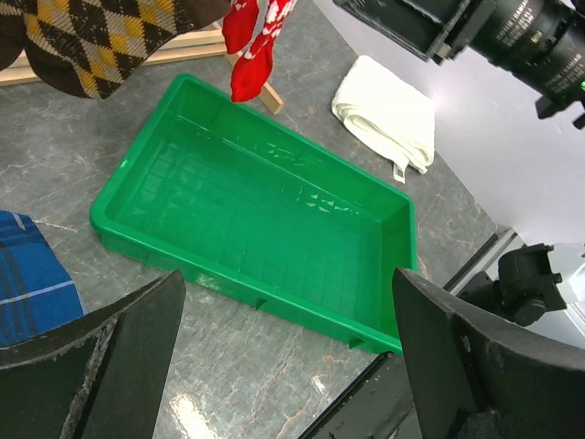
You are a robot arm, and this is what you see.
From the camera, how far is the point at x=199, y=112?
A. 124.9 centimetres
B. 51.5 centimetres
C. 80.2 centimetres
B
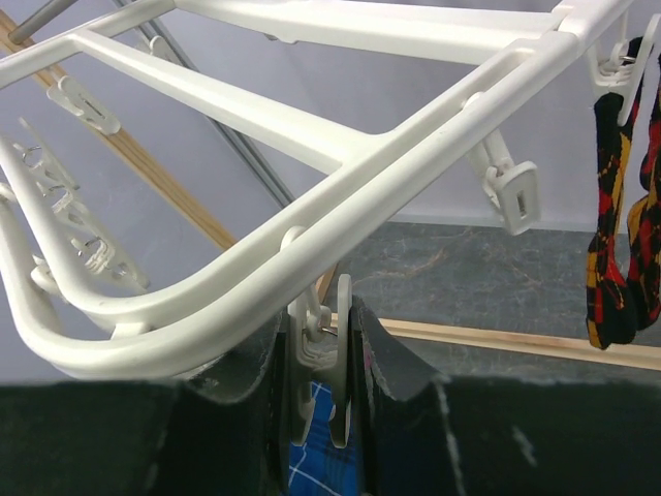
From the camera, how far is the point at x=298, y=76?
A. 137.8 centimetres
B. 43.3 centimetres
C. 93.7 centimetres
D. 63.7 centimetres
D
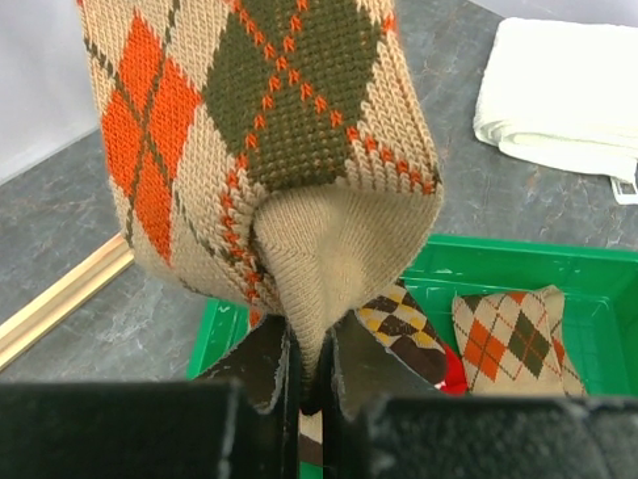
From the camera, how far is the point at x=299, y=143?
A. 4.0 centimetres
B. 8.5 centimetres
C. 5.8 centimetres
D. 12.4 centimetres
B
